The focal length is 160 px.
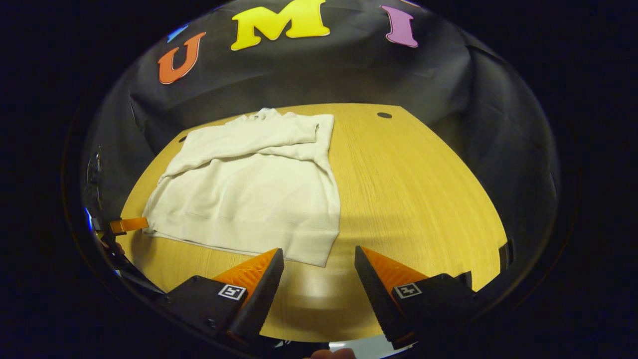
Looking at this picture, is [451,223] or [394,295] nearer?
[394,295]

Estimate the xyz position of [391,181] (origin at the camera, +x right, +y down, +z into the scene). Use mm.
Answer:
(129, -4, 268)

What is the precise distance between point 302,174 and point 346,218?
122mm

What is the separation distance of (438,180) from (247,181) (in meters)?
0.38

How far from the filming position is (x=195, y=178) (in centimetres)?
29.1

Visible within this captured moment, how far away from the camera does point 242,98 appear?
528 mm

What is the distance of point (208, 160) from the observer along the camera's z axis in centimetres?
31.5

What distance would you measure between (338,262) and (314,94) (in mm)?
641

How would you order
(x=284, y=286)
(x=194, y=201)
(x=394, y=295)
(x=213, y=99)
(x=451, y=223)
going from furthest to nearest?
(x=213, y=99)
(x=194, y=201)
(x=451, y=223)
(x=284, y=286)
(x=394, y=295)

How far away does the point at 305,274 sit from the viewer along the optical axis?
0.553ft

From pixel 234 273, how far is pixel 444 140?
978 millimetres

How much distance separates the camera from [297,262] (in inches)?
7.14

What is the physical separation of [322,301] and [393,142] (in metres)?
0.40

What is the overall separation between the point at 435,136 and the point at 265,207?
0.52 meters

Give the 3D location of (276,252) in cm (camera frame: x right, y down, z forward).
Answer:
(-4.2, 7.6, 13.8)

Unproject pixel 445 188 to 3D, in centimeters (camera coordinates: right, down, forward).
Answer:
(25.1, 1.0, 24.4)

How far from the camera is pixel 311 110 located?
1.786 feet

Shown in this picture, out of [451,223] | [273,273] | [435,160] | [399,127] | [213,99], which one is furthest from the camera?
[213,99]

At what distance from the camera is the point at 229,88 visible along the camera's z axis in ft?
1.53

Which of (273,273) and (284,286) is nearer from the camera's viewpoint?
(273,273)

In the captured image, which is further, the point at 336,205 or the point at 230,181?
the point at 230,181

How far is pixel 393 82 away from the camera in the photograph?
1.578ft

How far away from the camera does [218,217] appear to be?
0.22 metres
